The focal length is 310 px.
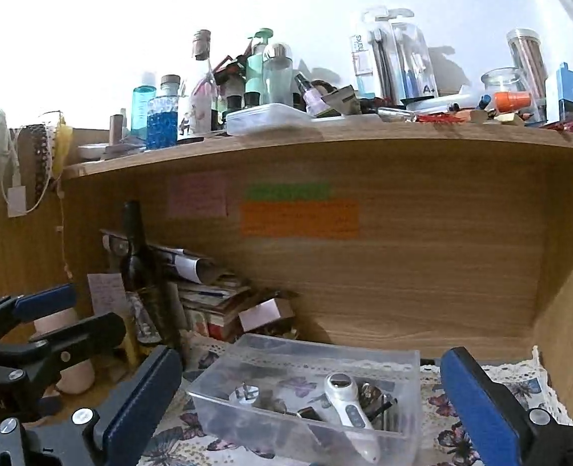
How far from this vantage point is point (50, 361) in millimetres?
95

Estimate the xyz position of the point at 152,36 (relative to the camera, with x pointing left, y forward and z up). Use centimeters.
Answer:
(33.1, 59.6, 48.4)

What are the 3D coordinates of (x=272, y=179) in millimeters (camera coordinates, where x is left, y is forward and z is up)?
(24, 528, 91)

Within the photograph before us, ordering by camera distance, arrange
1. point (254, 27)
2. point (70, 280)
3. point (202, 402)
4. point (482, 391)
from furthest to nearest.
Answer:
point (254, 27), point (70, 280), point (202, 402), point (482, 391)

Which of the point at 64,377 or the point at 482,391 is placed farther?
the point at 64,377

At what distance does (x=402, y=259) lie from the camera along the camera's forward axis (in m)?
0.472

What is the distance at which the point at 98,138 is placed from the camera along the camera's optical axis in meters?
0.506

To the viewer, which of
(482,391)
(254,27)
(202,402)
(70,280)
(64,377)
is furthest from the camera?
(254,27)

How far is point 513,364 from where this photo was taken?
13.88 inches

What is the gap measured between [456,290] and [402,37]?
410mm

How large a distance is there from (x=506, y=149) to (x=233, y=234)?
1.517ft

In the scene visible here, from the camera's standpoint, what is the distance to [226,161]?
0.453 m

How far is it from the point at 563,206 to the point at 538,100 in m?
0.153

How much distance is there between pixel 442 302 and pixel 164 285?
45.2 centimetres

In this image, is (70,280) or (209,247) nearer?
(70,280)

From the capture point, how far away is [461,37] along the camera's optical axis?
0.386 m

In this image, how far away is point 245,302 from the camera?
496 mm

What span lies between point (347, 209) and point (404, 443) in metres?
0.353

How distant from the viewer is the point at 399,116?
0.254 metres

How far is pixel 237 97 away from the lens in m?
0.401

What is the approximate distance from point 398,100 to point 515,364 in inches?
17.30

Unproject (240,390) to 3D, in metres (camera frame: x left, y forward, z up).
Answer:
(0.063, 0.370, -0.206)

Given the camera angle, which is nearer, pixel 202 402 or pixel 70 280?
pixel 202 402
